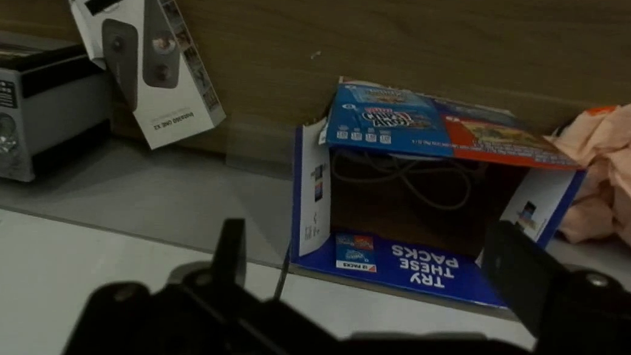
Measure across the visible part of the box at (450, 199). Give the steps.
Real size ~ 26.6 cm
Edge pixels: (294, 167), (559, 222)
Apparent size = sqrt((559 - 294)**2 + (222 - 167)**2) = 271 px
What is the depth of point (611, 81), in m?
0.576
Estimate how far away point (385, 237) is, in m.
0.568
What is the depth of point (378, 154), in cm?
66.8
